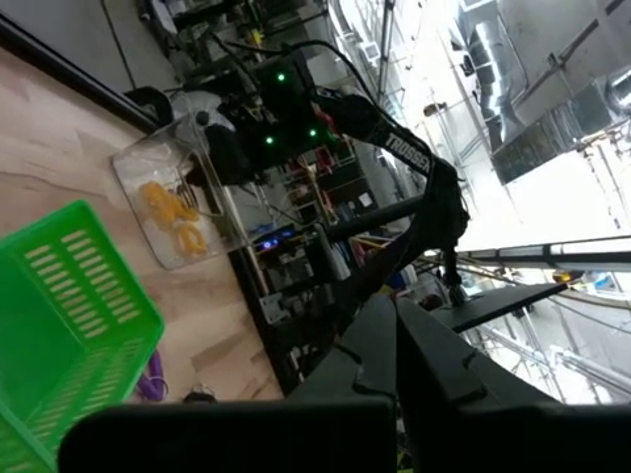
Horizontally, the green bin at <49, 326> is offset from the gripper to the left.
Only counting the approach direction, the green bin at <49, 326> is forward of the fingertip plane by 0.171 metres.
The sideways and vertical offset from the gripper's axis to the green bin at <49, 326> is 0.237 metres left and 0.109 metres down.
